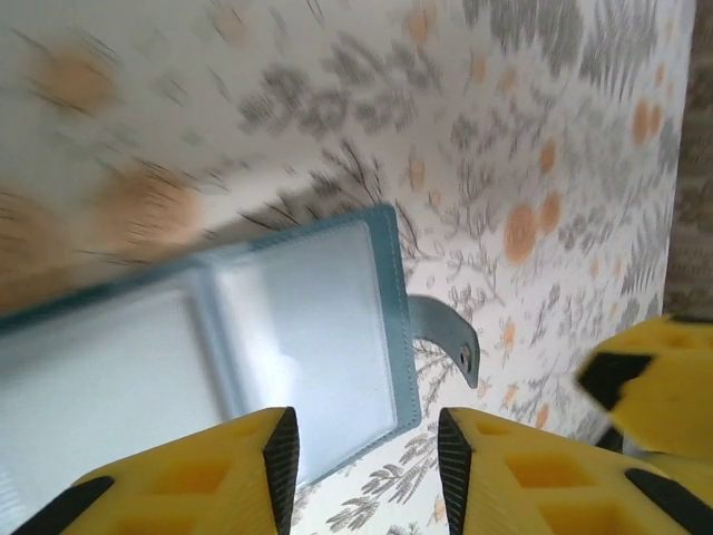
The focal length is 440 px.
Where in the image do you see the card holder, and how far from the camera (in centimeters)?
301,334, 16.9 centimeters
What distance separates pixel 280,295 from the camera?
Around 16.1 centimeters.
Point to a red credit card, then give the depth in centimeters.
There isn't a red credit card in this view.
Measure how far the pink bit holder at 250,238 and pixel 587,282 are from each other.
There isn't a pink bit holder in this view.
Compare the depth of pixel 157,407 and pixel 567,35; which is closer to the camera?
The nearer one is pixel 157,407.
